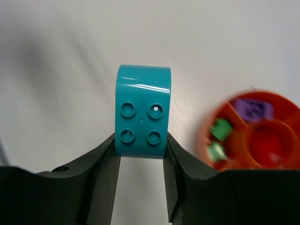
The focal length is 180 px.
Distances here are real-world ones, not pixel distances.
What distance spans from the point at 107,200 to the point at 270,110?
0.277m

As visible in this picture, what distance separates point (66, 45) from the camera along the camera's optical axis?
0.382m

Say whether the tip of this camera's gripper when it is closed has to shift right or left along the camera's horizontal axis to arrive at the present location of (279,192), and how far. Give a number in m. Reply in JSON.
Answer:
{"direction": "right", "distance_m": 0.029}

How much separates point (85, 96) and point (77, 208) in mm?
328

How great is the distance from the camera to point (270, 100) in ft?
0.891

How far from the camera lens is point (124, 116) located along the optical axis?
11.3cm

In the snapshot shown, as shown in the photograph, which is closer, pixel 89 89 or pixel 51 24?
pixel 89 89

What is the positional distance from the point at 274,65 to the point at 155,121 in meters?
0.359

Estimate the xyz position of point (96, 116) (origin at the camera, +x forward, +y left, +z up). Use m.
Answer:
(0.358, 0.106, -0.002)

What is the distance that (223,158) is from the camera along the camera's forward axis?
10.56 inches

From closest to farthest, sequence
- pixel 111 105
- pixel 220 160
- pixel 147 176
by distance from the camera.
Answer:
pixel 220 160, pixel 147 176, pixel 111 105

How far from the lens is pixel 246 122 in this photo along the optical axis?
27.3cm

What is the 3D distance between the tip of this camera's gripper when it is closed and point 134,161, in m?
0.207

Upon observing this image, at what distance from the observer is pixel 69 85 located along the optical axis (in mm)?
369

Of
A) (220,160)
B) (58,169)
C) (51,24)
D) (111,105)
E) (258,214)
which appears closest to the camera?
(258,214)

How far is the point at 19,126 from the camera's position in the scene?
36.2 cm

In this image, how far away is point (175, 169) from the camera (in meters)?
0.078

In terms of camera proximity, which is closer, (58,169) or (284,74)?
(58,169)

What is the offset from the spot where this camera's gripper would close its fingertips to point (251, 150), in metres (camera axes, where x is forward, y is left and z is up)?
(0.090, -0.139, -0.031)

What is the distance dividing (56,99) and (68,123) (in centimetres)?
5.6

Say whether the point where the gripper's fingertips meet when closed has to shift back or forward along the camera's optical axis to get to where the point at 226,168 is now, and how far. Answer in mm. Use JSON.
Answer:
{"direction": "forward", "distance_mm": 102}

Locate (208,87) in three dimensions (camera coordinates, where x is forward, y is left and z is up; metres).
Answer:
(0.356, -0.114, 0.053)

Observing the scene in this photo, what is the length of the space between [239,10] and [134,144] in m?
0.401

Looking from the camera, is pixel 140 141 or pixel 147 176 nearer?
pixel 140 141

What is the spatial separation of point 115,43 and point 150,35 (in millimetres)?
72

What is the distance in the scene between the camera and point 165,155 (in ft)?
0.380

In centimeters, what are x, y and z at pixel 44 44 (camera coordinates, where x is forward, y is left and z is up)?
(38.4, 22.4, 14.9)
